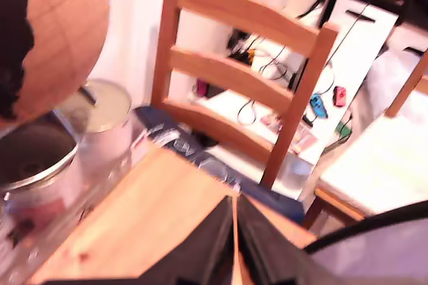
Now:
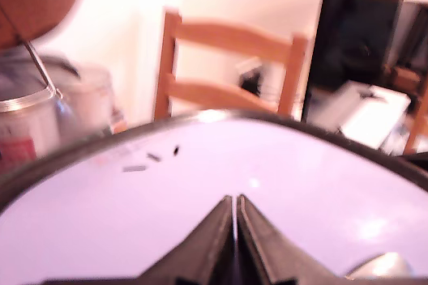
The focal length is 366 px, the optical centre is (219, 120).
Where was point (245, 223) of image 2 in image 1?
on the gripper
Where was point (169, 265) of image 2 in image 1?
on the gripper
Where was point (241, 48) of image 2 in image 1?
[258, 27]
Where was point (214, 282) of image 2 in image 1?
on the gripper
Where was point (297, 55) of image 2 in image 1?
[321, 46]
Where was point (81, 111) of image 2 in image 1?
[104, 146]
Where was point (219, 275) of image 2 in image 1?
on the gripper
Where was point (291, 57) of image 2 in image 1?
[314, 46]
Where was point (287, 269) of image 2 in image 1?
on the gripper
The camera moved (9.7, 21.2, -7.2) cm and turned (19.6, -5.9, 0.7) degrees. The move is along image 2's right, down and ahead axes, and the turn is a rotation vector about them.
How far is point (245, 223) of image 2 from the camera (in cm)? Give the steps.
In image 1: it moves with the camera, so can't triangulate
Estimated depth ≈ 10.7 cm
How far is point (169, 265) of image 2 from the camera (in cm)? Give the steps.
In image 1: it moves with the camera, so can't triangulate
Estimated depth ≈ 8.5 cm
